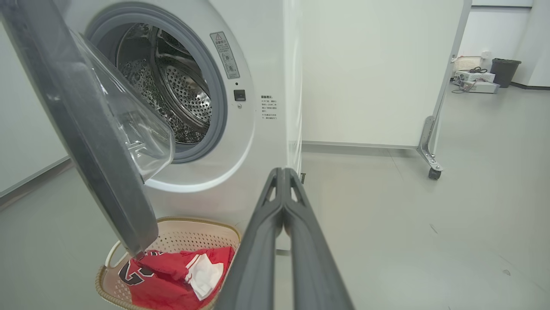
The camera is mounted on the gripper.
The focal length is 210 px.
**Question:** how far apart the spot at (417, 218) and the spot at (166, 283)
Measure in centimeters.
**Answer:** Approximately 78.0 cm.

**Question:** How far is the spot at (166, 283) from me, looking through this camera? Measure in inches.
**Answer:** The camera is 16.6 in from the spot at (166, 283).

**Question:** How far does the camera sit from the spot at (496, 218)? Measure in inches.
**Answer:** Its depth is about 27.2 in.

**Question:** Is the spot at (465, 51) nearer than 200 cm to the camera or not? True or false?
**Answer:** False

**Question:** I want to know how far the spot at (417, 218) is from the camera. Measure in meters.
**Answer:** Roughly 0.727 m.

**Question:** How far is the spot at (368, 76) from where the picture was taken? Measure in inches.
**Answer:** It's about 36.5 in away.

